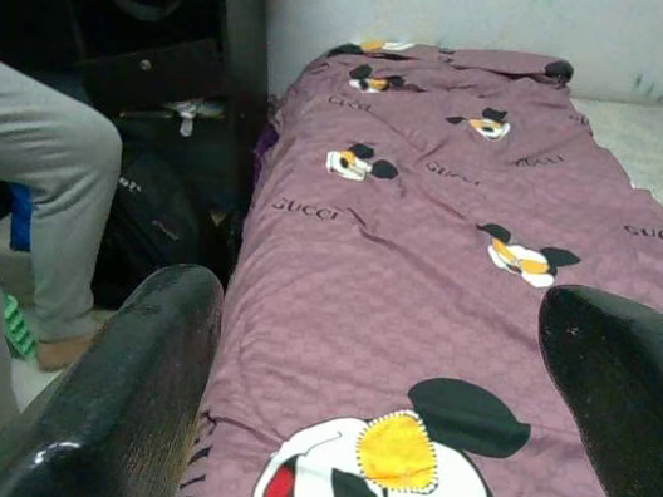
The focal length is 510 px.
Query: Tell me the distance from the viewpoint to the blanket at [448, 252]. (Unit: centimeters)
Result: 68.0 centimeters
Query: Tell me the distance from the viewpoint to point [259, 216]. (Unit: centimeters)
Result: 78.1 centimeters
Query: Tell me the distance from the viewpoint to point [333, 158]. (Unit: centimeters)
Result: 89.9 centimeters
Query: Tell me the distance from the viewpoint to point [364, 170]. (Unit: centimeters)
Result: 87.4 centimeters
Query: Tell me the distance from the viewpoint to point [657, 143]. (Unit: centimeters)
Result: 112.6 centimeters
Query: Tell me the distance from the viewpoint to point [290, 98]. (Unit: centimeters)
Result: 120.6 centimeters
